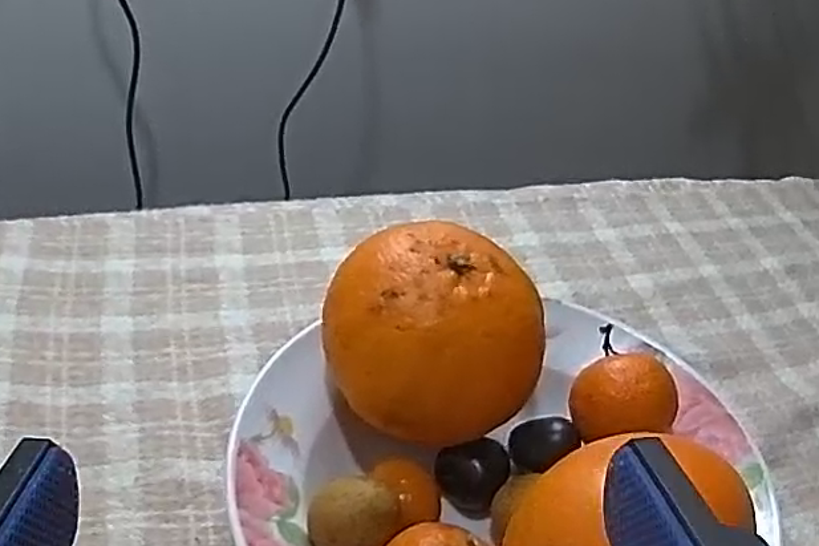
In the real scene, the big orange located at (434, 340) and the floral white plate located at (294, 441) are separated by 0.057 m, point to point.
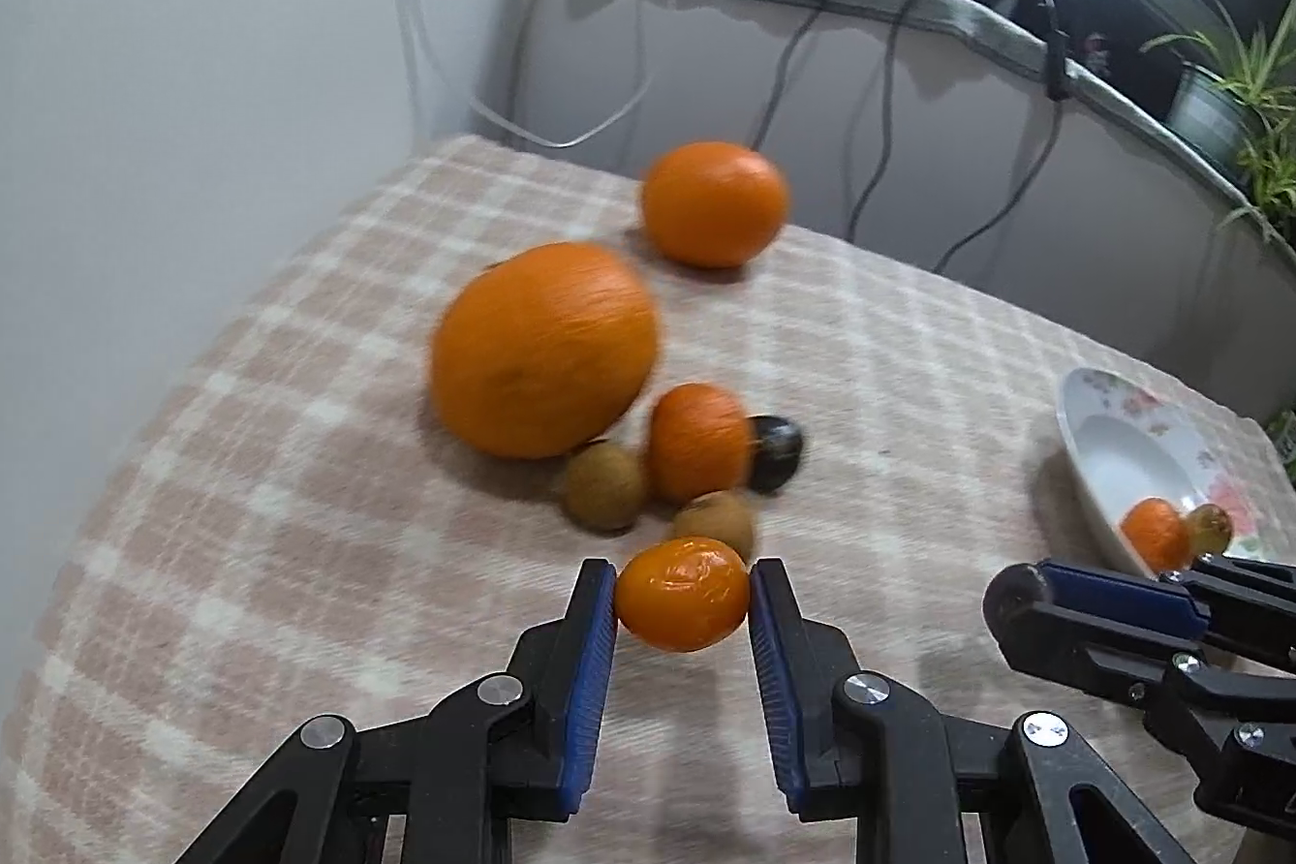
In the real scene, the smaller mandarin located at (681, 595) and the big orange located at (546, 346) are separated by 0.072 m, point to point.
